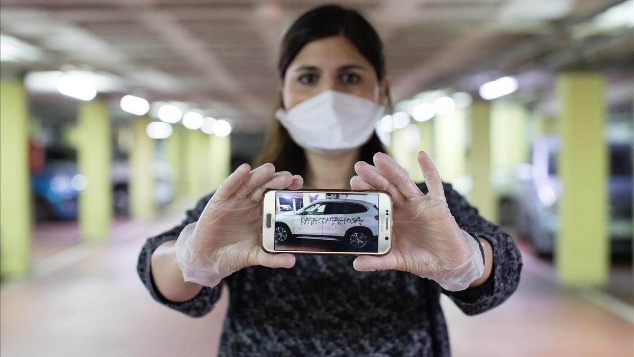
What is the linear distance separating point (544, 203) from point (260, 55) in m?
4.45

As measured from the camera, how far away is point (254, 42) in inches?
246

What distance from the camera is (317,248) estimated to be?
3.15 ft

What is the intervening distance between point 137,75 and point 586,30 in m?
4.90

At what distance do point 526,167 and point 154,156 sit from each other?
6.91 meters

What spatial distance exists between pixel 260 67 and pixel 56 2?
4363 mm

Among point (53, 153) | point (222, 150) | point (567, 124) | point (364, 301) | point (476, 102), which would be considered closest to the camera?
point (364, 301)

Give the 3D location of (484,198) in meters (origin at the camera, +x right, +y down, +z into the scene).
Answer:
(3.07, 0.37, 9.96)

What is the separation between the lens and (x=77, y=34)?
4.50 metres

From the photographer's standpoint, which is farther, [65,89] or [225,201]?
[65,89]

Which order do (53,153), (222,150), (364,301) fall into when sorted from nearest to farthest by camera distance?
(364,301)
(222,150)
(53,153)

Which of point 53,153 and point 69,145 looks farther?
point 69,145

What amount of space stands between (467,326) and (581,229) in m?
2.93

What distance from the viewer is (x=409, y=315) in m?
1.40

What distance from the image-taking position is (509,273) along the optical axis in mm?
1226

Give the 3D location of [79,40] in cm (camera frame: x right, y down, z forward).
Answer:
(-173, -101, 396)

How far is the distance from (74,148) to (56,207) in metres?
2.01

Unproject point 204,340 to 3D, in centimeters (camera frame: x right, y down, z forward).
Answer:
(-87, 126, 423)

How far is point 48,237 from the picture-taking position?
6.86 meters

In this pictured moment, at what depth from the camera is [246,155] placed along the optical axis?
6.29 feet

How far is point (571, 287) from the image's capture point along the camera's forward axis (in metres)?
6.52

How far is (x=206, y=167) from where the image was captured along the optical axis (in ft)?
11.4

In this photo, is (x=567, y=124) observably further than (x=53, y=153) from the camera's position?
No
